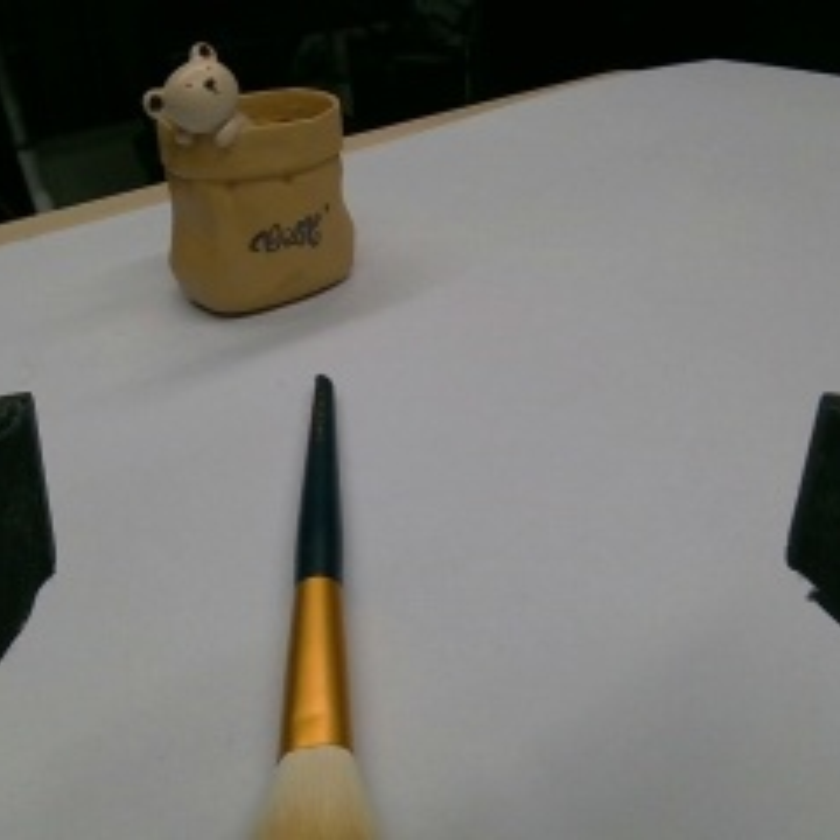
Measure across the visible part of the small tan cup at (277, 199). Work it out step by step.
Real size: about 7.1 cm
Opposite edges: (173, 210), (341, 193)
Size in pixels = sqrt((341 - 173)^2 + (210 - 193)^2) = 169 px
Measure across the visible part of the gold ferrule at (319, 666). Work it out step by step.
Real size: about 1.3 cm
Opposite edges: (288, 666), (344, 666)
Size in pixels = 344 - 288 = 56 px
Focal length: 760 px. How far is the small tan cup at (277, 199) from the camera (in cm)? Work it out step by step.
Depth = focal length * real size / size in pixels = 760 * 7.1 / 169 = 31.9 cm
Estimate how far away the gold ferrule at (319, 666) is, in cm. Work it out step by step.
Depth = focal length * real size / size in pixels = 760 * 1.3 / 56 = 17.6 cm
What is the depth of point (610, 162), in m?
0.46
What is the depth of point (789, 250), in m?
0.35
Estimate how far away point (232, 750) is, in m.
0.17
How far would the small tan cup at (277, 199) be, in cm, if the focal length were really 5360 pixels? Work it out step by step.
Depth = focal length * real size / size in pixels = 5360 * 7.1 / 169 = 225.2 cm
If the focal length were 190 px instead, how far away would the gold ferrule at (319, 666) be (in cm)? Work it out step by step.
Depth = focal length * real size / size in pixels = 190 * 1.3 / 56 = 4.4 cm
